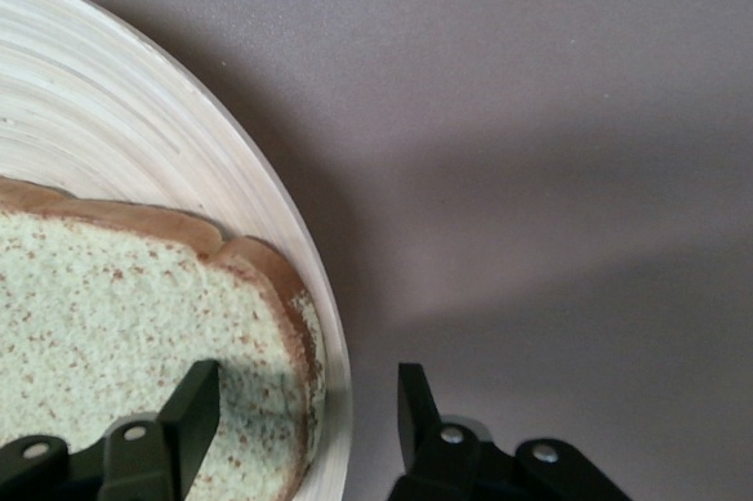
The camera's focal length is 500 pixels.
Question: Suppose a robot drags the plate at (49, 93) a little to the left. Relative to the image, is that away from the centre or toward the centre?
Answer: away from the centre

Question: Suppose the image is cut in two down the middle and only the left piece is saved. Is the part of the plate at (49, 93) in the saved piece?
Answer: yes

